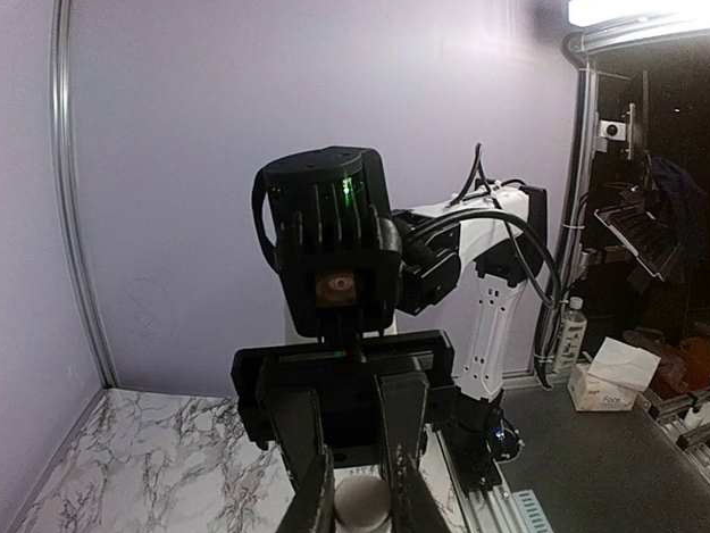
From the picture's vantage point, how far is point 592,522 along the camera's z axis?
42.7 cm

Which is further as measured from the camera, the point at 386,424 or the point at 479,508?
the point at 479,508

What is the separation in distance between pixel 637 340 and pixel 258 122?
1.52m

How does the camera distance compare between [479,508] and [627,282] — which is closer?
[479,508]

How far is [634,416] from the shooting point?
641 millimetres

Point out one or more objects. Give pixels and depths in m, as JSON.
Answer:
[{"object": "tissue box", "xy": [608, 379], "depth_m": 0.644}]

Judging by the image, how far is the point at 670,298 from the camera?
4.086 feet

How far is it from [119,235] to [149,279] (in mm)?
107

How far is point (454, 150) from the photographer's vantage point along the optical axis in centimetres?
65.2

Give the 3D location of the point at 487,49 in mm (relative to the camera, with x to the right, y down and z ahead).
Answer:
(238, -392, 589)

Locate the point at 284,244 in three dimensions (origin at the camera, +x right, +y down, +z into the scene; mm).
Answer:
(-20, -6, 105)

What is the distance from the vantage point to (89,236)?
2.164 ft

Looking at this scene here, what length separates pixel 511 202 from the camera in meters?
0.39

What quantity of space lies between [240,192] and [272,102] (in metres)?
0.17

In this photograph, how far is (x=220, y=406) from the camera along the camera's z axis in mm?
709

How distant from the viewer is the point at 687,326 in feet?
4.17

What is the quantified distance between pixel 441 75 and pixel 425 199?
227 mm

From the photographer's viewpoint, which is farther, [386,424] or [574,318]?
[574,318]
